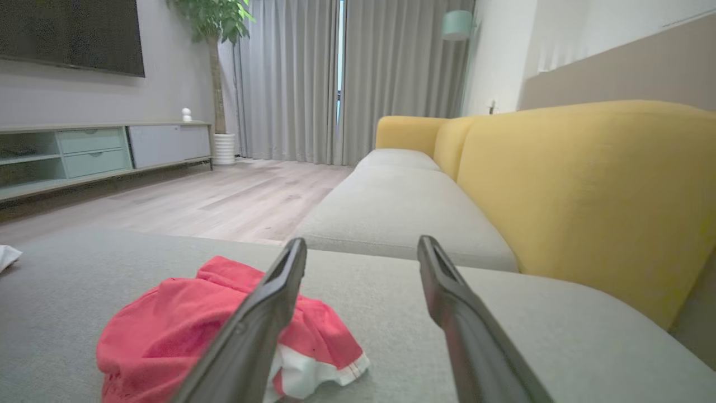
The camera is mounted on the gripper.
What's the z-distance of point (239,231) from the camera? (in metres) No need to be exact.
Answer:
1.48
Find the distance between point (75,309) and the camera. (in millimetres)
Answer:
300
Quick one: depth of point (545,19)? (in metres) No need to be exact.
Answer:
1.43
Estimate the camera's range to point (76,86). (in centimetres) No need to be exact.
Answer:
188
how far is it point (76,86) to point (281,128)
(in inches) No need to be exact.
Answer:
84
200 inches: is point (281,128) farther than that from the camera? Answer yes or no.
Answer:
no
